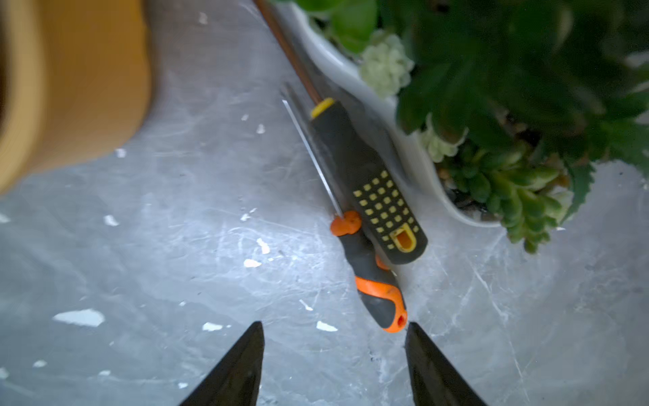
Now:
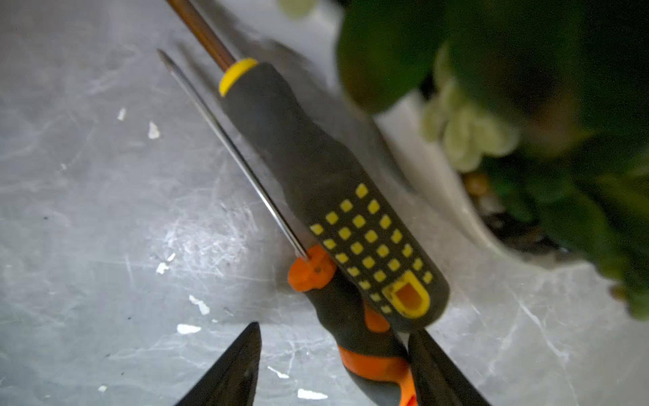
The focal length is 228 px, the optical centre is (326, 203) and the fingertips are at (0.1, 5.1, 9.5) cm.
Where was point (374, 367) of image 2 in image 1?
[379, 289]
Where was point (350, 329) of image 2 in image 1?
[366, 262]
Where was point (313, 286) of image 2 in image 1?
[347, 232]
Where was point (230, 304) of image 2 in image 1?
[284, 248]
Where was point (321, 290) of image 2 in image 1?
[352, 235]
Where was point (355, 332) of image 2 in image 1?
[369, 265]
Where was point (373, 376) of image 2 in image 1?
[378, 295]
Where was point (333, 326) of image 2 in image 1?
[356, 257]
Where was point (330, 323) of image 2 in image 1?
[355, 255]
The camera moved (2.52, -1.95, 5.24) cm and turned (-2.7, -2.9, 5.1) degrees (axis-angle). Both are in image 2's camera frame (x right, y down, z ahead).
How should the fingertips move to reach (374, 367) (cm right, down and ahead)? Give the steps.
Match in image 1: (379, 289)
Lens distortion: small
Without the rotation = (379, 289) rotated by (2.7, 2.9, -5.1) degrees = (397, 273)
Parallax in y = 273 - 367 = -94 px
Pixels from centre = 273 - 203 = 70 px
Depth = (focal length · move down - pixels from centre · move ahead) / parallax = (228 · (-1.95) - 70 · 5.24) / (-94) = (-444.6 - 366.8) / (-94) = -811.4 / (-94) = 8.6 cm
Right of the camera ≈ 1.8 cm
Down from the camera ≈ 5.8 cm
From the fingertips = (right, down, depth) - fingertips = (1.8, 5.8, 8.6) - (0.1, 5.1, 9.5) = (1.7, 0.7, -0.9) cm
Between the fingers? yes
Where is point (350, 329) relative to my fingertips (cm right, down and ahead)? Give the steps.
Match in image 1: (366, 262)
Lens distortion: small
Without the rotation = (366, 262) rotated by (2.7, 2.9, -5.1) degrees = (382, 247)
Parallax in y = 247 - 329 = -82 px
Pixels from centre = 247 - 203 = 44 px
Depth = (focal length · move down - pixels from centre · move ahead) / parallax = (228 · (-1.95) - 44 · 5.24) / (-82) = (-444.6 - 230.56) / (-82) = -675.16 / (-82) = 8.2 cm
Right of the camera ≈ 0.9 cm
Down from the camera ≈ 4.2 cm
From the fingertips = (right, down, depth) - fingertips = (0.9, 4.2, 8.2) - (0.1, 5.1, 9.5) = (0.8, -0.9, -1.3) cm
Between the fingers? maybe
